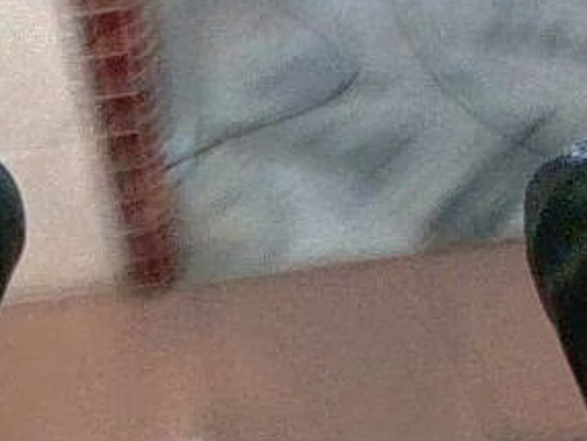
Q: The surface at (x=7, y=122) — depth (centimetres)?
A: Approximately 82.6 cm
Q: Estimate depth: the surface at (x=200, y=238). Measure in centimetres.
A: Approximately 104.8 cm
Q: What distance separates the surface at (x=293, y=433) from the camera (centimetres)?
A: Approximately 89.8 cm
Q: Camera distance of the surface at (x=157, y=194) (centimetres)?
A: Approximately 92.0 cm
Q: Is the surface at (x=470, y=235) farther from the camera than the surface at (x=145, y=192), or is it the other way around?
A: The surface at (x=470, y=235)
